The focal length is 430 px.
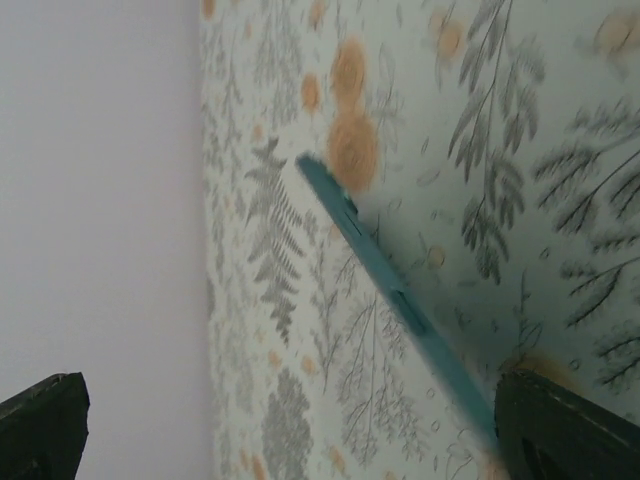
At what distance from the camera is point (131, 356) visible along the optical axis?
471 mm

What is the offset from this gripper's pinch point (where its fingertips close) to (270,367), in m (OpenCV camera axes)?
(-0.035, 0.073, 0.267)

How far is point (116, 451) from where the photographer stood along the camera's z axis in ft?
1.598

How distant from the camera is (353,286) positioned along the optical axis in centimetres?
25.0

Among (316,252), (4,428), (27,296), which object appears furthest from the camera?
(27,296)

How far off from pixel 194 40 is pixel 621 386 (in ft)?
1.461

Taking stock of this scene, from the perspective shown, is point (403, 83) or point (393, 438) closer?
point (403, 83)

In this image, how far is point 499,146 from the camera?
164 millimetres

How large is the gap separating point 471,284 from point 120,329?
1.320ft

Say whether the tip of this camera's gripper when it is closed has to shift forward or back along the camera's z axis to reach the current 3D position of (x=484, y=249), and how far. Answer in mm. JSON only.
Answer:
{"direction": "forward", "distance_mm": 79}

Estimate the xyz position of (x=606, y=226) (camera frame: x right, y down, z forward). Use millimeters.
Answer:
(86, -4, 137)

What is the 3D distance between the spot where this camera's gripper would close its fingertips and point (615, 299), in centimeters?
10.5

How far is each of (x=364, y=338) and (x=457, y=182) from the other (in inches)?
4.20

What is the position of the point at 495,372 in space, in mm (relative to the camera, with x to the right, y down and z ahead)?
(68, 52, 175)

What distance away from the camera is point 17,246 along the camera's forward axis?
15.19 inches

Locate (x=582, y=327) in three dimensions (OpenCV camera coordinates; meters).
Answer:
(0.084, 0.028, 0.146)

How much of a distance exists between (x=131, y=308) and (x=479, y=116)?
413mm

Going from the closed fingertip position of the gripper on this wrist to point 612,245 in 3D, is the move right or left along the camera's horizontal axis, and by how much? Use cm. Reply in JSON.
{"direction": "right", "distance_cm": 9.4}

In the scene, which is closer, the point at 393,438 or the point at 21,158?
the point at 393,438

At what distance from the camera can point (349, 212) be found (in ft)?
0.794

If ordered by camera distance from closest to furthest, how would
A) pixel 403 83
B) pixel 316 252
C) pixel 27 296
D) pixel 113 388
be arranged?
pixel 403 83 < pixel 316 252 < pixel 27 296 < pixel 113 388

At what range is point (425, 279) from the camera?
20.2cm

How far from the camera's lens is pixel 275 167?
31.6 cm

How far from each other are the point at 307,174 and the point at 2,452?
0.230 m

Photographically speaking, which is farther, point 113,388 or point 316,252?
point 113,388

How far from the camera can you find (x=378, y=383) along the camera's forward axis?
23.9 cm

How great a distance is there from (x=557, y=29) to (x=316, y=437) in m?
0.274
